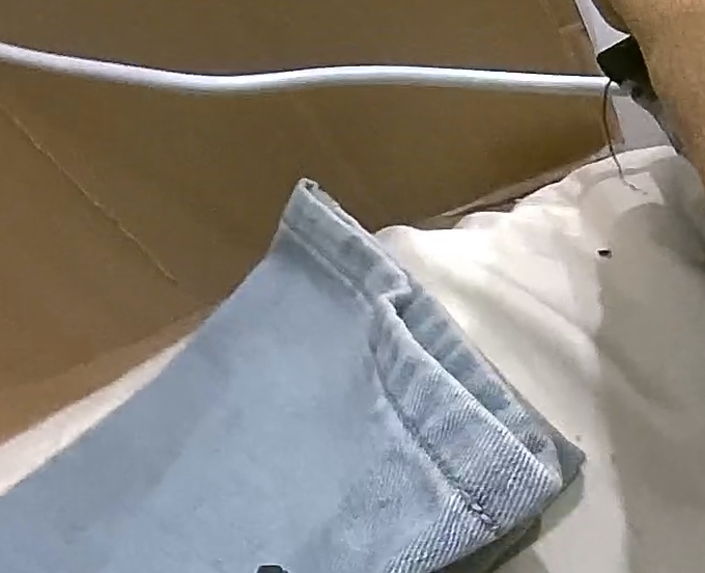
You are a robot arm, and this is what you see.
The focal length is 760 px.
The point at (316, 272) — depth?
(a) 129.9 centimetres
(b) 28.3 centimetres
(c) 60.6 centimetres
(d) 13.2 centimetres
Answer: b
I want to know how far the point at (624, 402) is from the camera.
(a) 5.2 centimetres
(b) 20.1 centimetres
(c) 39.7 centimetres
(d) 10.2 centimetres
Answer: b
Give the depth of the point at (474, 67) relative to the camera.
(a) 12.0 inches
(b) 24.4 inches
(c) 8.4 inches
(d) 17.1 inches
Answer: a
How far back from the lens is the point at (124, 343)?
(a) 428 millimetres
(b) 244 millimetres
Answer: a
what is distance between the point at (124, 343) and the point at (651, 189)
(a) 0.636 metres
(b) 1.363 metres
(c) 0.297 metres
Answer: c
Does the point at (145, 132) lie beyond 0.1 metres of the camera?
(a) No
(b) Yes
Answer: b
